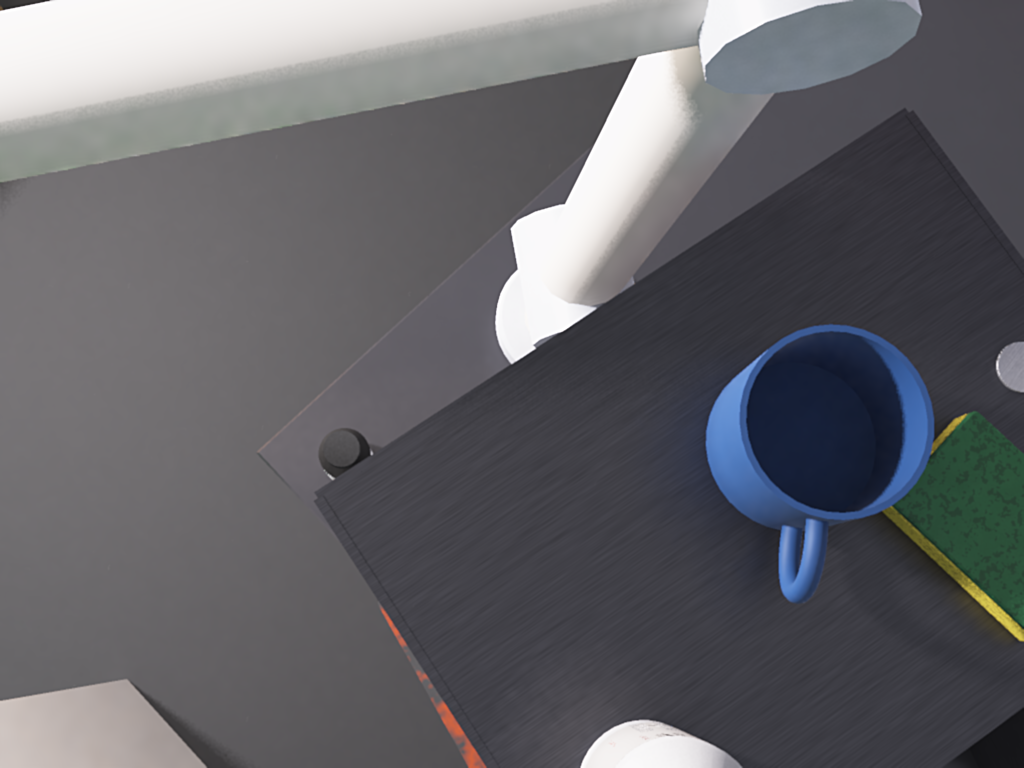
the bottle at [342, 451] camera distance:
1.11 m
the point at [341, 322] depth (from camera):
1.87 m
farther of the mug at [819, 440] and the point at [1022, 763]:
the point at [1022, 763]
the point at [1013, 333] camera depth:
0.69 m
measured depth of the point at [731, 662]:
0.65 m
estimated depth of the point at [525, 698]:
0.65 m
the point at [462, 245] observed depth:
1.90 m
